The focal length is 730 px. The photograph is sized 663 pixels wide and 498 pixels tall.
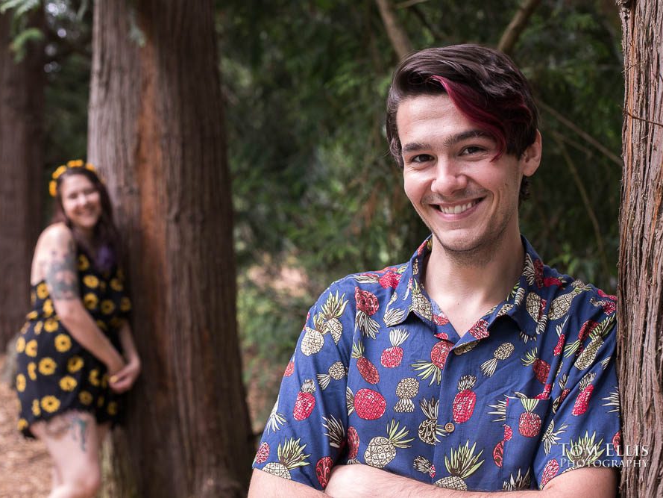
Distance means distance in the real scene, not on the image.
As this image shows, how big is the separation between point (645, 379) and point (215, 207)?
312 centimetres

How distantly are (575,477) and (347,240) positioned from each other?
3050mm

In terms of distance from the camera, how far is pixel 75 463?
3785 millimetres

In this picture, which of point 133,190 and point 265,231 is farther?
point 265,231

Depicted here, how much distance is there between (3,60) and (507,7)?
22.7 feet

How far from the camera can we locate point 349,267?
5059 mm

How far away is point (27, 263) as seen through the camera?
9.41 metres

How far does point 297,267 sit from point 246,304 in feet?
2.14

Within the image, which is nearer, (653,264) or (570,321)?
(653,264)

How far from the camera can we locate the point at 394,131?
77.5 inches

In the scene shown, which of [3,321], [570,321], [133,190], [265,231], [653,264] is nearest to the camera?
[653,264]

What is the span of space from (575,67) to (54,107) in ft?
29.3

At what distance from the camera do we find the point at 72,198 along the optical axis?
394 cm

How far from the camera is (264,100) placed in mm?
7186

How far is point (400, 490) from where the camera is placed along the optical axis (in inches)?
66.4

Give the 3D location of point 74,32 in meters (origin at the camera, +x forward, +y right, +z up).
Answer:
(9.63, -3.42, 2.88)

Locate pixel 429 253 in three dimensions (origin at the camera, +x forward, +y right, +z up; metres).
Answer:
(2.01, 0.27, -0.01)

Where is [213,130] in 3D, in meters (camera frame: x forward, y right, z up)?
(4.29, -0.70, 0.70)

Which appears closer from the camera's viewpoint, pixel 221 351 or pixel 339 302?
pixel 339 302

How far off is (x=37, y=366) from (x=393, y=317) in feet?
8.52

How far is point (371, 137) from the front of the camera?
4.26 m

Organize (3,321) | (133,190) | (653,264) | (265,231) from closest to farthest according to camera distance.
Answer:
(653,264) → (133,190) → (265,231) → (3,321)

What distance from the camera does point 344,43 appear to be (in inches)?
198
